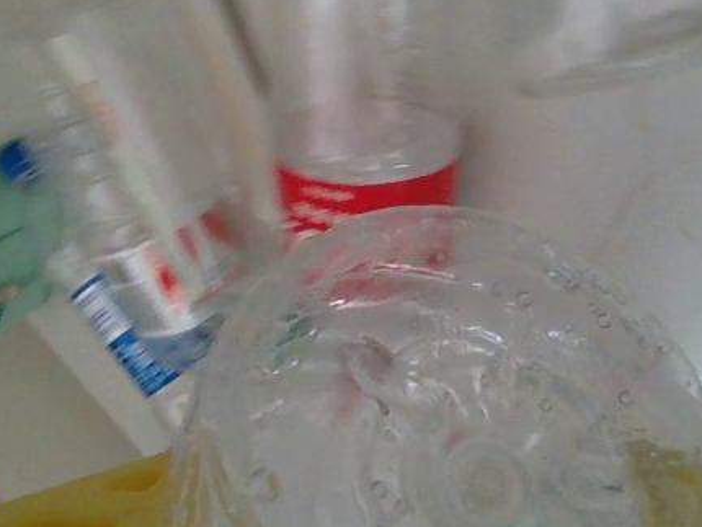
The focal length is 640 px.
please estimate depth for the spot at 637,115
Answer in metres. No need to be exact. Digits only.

0.18

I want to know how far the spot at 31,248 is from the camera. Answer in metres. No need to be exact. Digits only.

0.51

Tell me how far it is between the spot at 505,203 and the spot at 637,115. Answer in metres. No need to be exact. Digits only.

0.06

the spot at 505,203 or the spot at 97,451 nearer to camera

spot at 505,203

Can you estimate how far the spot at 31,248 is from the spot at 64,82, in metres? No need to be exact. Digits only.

0.29

